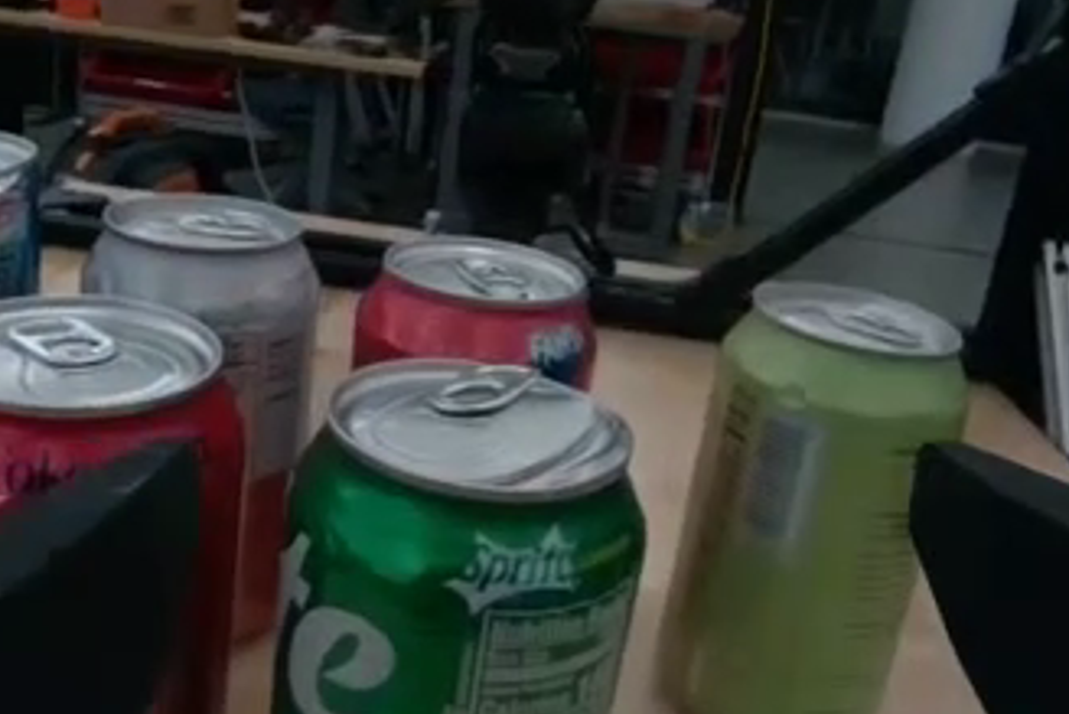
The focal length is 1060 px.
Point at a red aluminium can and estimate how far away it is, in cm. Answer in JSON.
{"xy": [470, 298], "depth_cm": 26.5}
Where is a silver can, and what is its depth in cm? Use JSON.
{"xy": [200, 252], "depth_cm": 27.5}
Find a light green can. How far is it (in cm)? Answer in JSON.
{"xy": [839, 383], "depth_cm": 27.4}
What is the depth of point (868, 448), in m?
0.275
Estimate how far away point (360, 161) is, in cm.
308.2
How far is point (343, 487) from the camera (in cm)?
17.8
